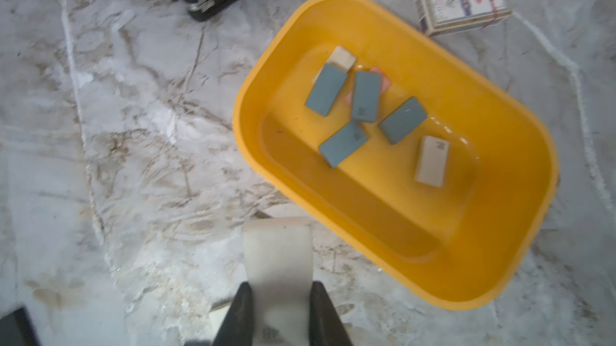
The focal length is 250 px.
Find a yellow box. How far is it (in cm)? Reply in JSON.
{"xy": [393, 216], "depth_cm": 24.7}
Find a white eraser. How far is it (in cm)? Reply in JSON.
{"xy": [276, 259], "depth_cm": 8.6}
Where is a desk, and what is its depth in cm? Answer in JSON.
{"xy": [84, 163], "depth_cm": 25.6}
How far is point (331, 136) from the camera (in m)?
0.256
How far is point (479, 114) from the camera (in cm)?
22.1
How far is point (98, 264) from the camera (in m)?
0.245
